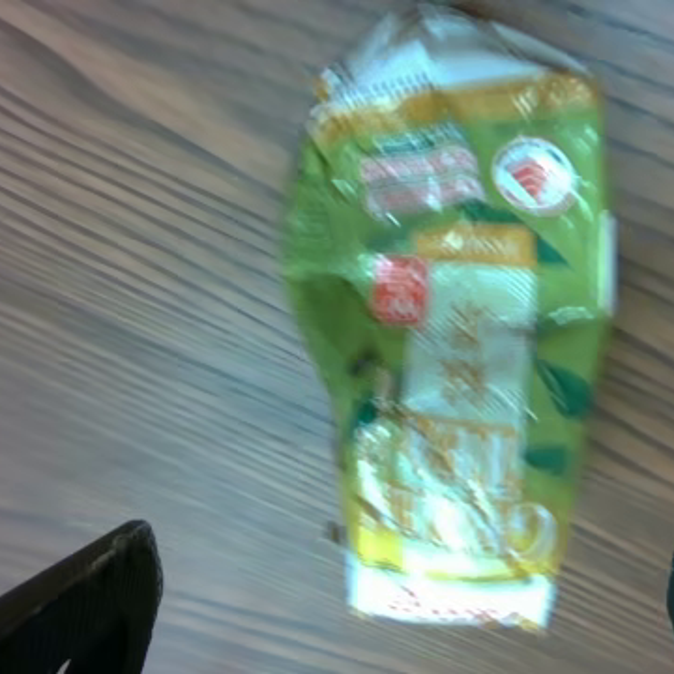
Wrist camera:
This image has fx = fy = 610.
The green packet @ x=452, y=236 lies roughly 2 inches from the fingertips.
